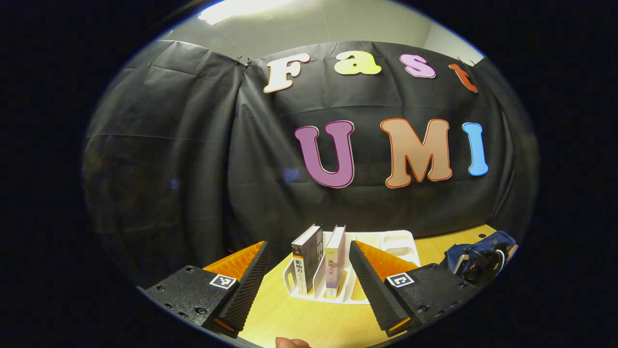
From where the picture was taken, the spot at 386,246 is about 14 inches away.
Depth-wise, of the pale book @ 335,261 and the dark book @ 306,258, the nearer is the pale book.
For the white bookshelf @ 386,241 versus the spot at 371,227, the deeper object is the spot at 371,227.
From where the picture was taken, the spot at 378,164 is about 23 inches away.
The estimated depth of the spot at 415,131 from the camera is 20 inches.
Relative to the camera, the spot at 312,67 sits at a depth of 25 inches.
Going straight from the white bookshelf @ 386,241 to the pale book @ 335,261 covers 8 inches.
